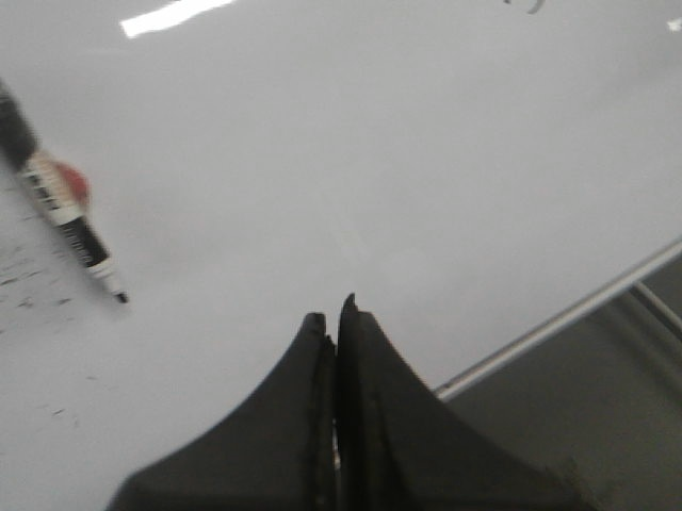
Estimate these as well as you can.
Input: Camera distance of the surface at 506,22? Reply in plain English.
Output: It's 0.372 m away.
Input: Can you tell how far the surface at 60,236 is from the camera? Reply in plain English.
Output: That's 0.306 m.
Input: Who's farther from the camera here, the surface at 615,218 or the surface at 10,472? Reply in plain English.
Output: The surface at 615,218 is further.
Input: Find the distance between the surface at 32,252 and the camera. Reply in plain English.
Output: Around 0.303 m.
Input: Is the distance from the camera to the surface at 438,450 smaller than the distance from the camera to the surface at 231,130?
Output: yes
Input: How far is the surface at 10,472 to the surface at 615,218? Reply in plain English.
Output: 0.508 m or so.
